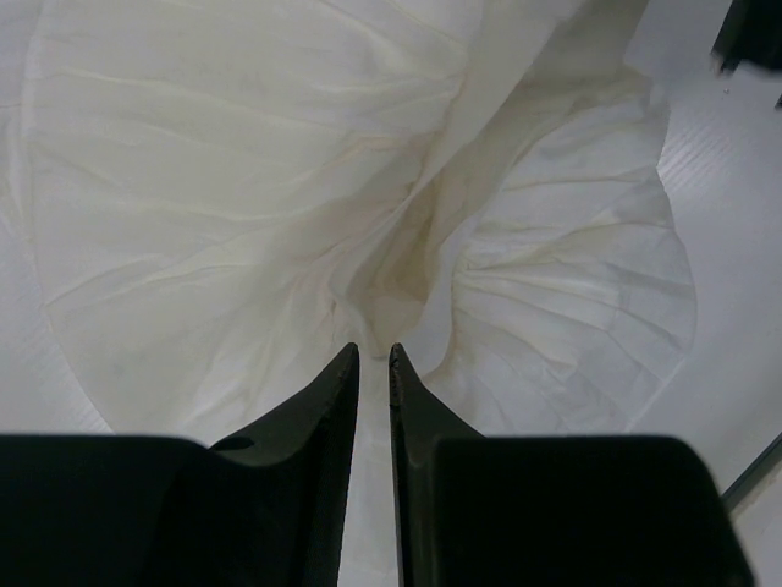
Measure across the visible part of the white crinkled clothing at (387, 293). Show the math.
Real size ≈ 35.1 cm
Edge pixels: (43, 293), (693, 293)
Apparent size = 693 − 43 = 650 px
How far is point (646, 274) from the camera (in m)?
0.274
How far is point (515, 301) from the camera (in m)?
0.265
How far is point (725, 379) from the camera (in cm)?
29.8
